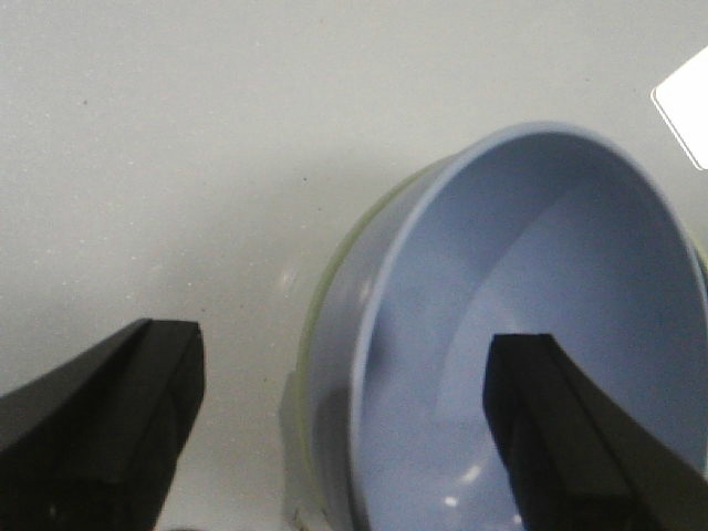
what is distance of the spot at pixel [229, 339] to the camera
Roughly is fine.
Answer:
19 cm
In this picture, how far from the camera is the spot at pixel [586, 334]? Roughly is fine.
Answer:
19 cm
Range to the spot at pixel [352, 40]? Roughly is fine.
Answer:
21 cm
